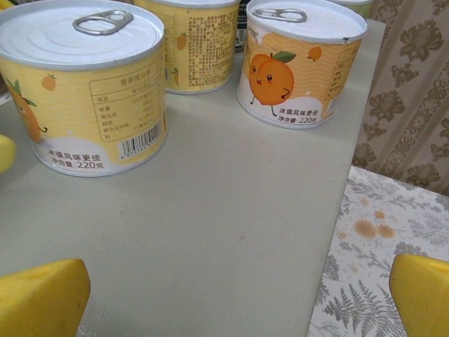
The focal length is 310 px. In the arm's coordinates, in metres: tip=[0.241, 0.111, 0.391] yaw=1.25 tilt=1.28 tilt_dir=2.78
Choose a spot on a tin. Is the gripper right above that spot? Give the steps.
Tin: pixel (82, 69)
Where the gripper would land: (230, 312)
Gap right in the picture ≈ -0.063 m
Gap up in the picture ≈ 0.066 m
Picture right, in the arm's axes = (cos(yaw), sin(yaw)) = (cos(1.25), sin(1.25)) = (0.315, 0.949)
Picture up, in the arm's axes = (-sin(yaw), cos(yaw)) = (-0.949, 0.315)
Move = gap right × picture right + gap up × picture up = -0.063 × (0.315, 0.949) + 0.066 × (-0.949, 0.315) = (-0.082, -0.039) m
Goal = tip + move = (0.241, 0.111) + (-0.082, -0.039) = (0.159, 0.072) m
Distance to move = √((-0.082)² + (-0.039)²) = 0.091 m
Lined up (within 0.02 m)? 0.091 ≥ 0.02, so no
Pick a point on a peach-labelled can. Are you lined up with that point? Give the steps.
Peach-labelled can: pixel (304, 39)
Where the gripper would land: (230, 312)
Gap right in the picture ≈ 0.034 m
Gap up in the picture ≈ 0.116 m
Picture right, in the arm's axes = (cos(yaw), sin(yaw)) = (cos(1.25), sin(1.25)) = (0.315, 0.949)
Picture up, in the arm's axes = (-sin(yaw), cos(yaw)) = (-0.949, 0.315)
Move = gap right × picture right + gap up × picture up = 0.034 × (0.315, 0.949) + 0.116 × (-0.949, 0.315) = (-0.099, 0.069) m
Goal = tip + move = (0.241, 0.111) + (-0.099, 0.069) = (0.142, 0.180) m
Distance to move = √((-0.099)² + 0.069²) = 0.121 m
Lined up (within 0.02 m)? 0.121 ≥ 0.02, so no
